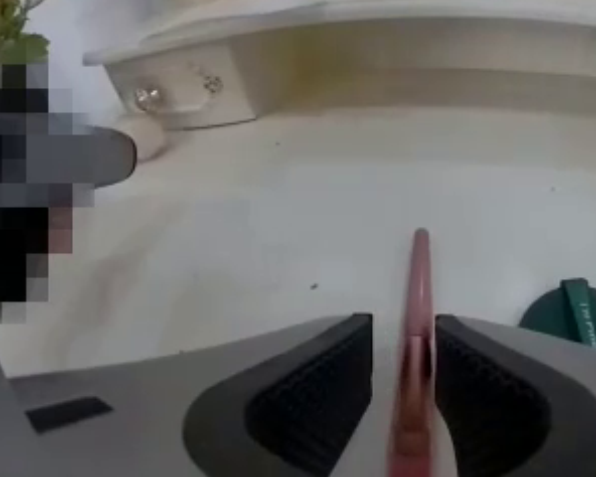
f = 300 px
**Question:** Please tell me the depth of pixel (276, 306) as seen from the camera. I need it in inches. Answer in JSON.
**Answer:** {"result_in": 5.8}

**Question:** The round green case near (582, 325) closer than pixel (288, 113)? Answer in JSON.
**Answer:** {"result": true}

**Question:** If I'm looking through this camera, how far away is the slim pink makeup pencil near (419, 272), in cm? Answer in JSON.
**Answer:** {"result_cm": 12.6}

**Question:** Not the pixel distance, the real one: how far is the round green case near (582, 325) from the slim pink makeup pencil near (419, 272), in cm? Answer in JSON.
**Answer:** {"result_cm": 6.9}

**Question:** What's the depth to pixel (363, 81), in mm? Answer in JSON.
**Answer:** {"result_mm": 260}

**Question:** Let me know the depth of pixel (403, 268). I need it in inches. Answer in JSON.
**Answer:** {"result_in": 5.4}

